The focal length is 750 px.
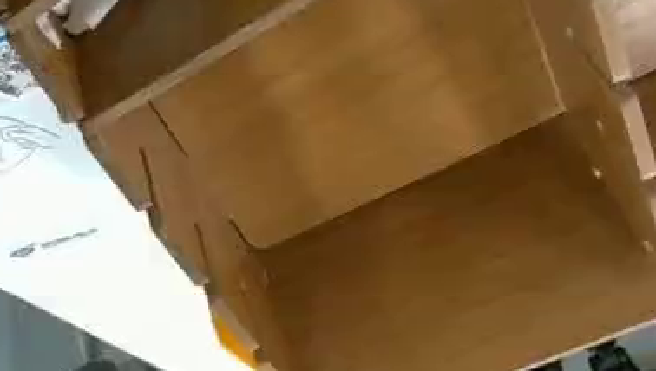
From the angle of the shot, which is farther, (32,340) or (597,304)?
(32,340)

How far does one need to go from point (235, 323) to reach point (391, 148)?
0.240ft

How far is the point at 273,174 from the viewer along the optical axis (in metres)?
0.228

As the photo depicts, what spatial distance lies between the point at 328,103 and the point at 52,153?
0.314 feet

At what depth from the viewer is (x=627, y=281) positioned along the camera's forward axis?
0.210 metres

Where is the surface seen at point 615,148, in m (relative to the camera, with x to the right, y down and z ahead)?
(0.065, -0.008, 0.190)

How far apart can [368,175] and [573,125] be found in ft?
0.188

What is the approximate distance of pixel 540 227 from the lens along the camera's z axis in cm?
22.3

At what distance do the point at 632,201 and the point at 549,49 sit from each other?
44mm

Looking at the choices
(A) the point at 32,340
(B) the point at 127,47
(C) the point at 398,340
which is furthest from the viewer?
(A) the point at 32,340

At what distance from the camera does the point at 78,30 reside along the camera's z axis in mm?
166

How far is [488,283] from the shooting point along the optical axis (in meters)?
0.222

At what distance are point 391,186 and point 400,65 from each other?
0.140 feet

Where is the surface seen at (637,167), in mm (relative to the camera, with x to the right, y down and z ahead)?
(66, -3, 179)

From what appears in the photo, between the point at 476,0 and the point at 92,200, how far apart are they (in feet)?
0.491

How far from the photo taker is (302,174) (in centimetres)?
23.0

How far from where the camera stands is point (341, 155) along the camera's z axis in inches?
9.02

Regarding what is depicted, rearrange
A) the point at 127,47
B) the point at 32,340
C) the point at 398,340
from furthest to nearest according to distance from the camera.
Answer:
the point at 32,340 → the point at 398,340 → the point at 127,47

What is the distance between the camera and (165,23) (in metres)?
0.159

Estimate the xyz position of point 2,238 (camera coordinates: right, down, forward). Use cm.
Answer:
(-12.5, 2.0, 27.2)

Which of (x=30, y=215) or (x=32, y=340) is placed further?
(x=32, y=340)

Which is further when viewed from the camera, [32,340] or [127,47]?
[32,340]

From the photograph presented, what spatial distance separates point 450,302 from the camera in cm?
22.3
